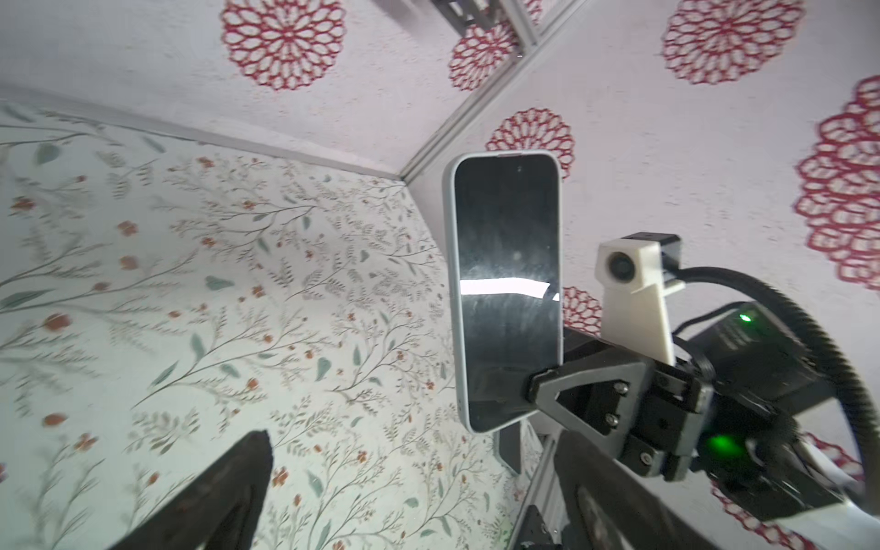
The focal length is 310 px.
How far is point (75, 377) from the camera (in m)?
0.252
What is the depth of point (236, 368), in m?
0.339
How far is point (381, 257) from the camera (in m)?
0.613
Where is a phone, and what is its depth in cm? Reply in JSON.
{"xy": [502, 207], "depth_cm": 16.6}
